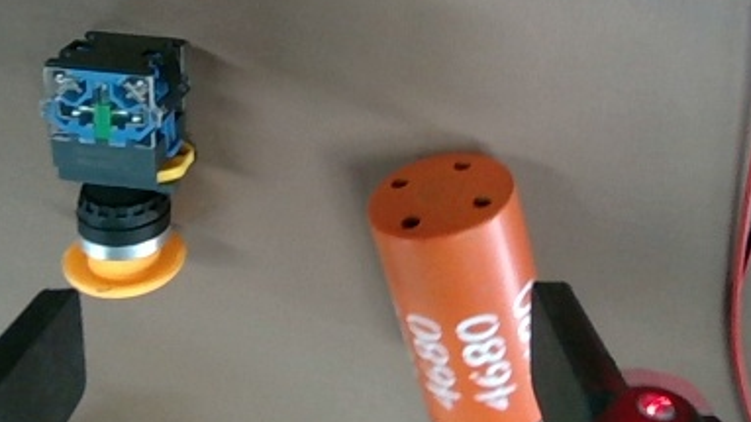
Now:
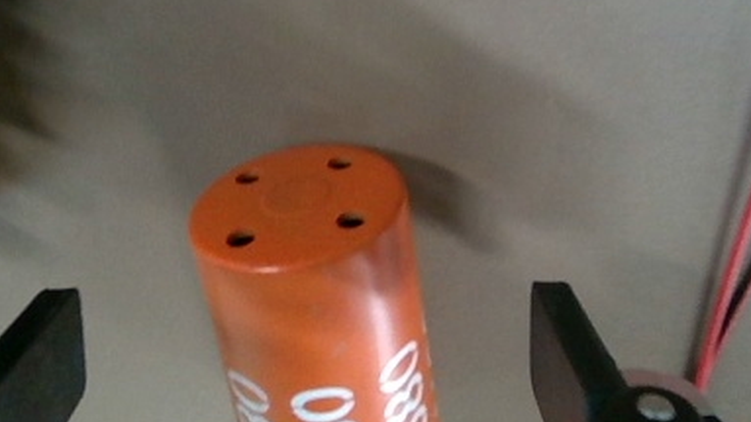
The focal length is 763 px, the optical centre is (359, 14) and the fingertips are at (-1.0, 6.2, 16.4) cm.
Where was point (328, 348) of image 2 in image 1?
[477, 289]
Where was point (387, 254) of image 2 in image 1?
[508, 222]
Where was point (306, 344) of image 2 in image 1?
[463, 288]
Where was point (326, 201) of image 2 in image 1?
[462, 191]
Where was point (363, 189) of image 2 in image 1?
[484, 180]
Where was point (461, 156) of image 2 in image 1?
[546, 150]
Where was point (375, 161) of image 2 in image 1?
[487, 161]
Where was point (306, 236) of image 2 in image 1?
[454, 215]
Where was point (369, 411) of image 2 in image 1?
[508, 330]
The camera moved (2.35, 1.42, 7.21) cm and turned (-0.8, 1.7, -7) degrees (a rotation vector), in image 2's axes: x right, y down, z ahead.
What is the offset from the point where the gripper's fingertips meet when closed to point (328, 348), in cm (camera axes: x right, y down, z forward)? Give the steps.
In image 1: (477, 289)
Lens distortion: small
Corrected for the turn = (477, 289) rotated by (0.8, -1.7, 7) degrees = (420, 287)
Shift in x = 420 - 328 = 92 px
Pixels from centre = 420 - 359 = 61 px
Depth = (focal length * move right - pixels from centre * move ahead) / shift = (763 * 2.35 - 61 * 7.21) / 92 = (1793.05 - 439.81) / 92 = 1353.24 / 92 = 14.7 cm
Right of the camera = (x - centre x) * depth / focal length = (328 - 359) * 14.7 / 763 = -0.6 cm
Down from the camera = (y - centre y) * depth / focal length = (348 - 14) * 14.7 / 763 = 6.4 cm
From the fingertips = (right, down, depth) - fingertips = (-0.6, 6.4, 14.7) - (-1.0, 6.2, 16.4) = (0.4, 0.2, -1.7) cm
Between the fingers? yes
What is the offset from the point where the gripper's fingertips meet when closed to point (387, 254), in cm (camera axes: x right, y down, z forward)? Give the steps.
In image 1: (508, 222)
Lens distortion: small
Corrected for the turn = (508, 222) rotated by (0.8, -1.7, 7) degrees = (459, 225)
Shift in x = 459 - 387 = 72 px
Pixels from centre = 459 - 359 = 100 px
Depth = (focal length * move right - pixels from centre * move ahead) / shift = (763 * 2.35 - 100 * 7.21) / 72 = (1793.05 - 721) / 72 = 1072.05 / 72 = 14.9 cm
Right of the camera = (x - centre x) * depth / focal length = (387 - 359) * 14.9 / 763 = 0.5 cm
Down from the camera = (y - centre y) * depth / focal length = (254 - 14) * 14.9 / 763 = 4.7 cm
From the fingertips = (right, down, depth) - fingertips = (0.5, 4.7, 14.9) - (-1.0, 6.2, 16.4) = (1.5, -1.5, -1.5) cm
Between the fingers? maybe
